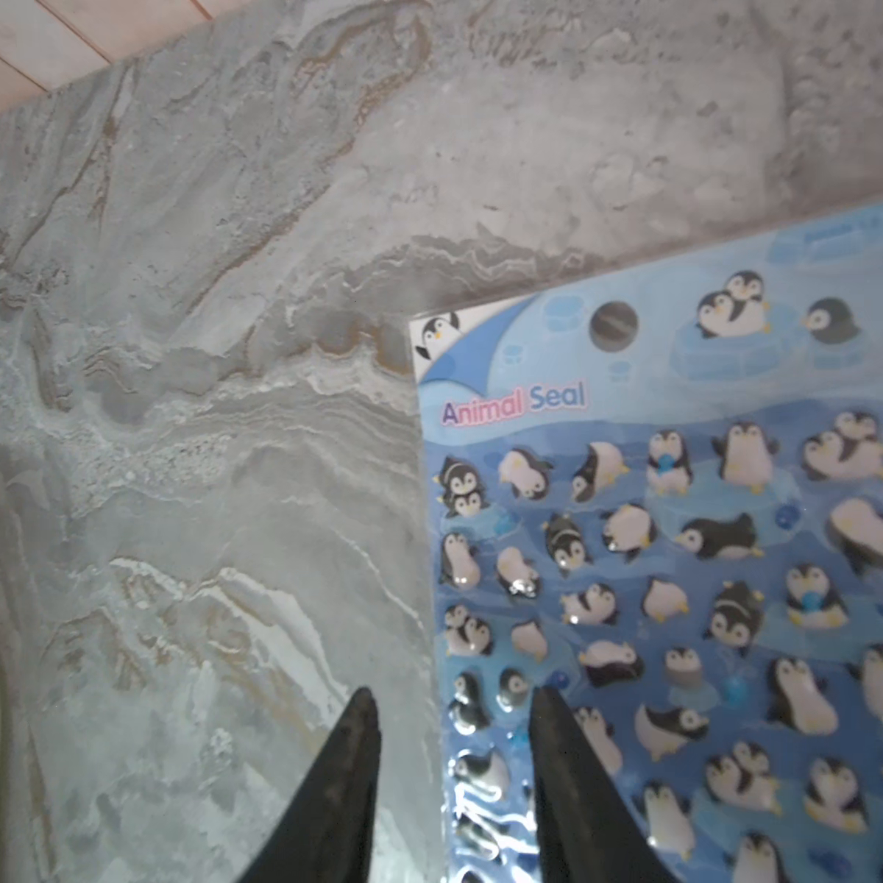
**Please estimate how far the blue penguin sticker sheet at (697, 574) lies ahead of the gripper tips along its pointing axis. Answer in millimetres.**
About 14 mm along the axis.

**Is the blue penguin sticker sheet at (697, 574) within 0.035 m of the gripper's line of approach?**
Nope

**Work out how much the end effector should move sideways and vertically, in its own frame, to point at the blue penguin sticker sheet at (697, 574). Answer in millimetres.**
Move the gripper 45 mm right and 22 mm up.

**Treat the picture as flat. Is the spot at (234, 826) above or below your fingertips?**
In the picture, the spot at (234, 826) is below the fingertips.

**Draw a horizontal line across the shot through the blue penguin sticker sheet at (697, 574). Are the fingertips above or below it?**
The fingertips appear below the blue penguin sticker sheet at (697, 574) in the shot.

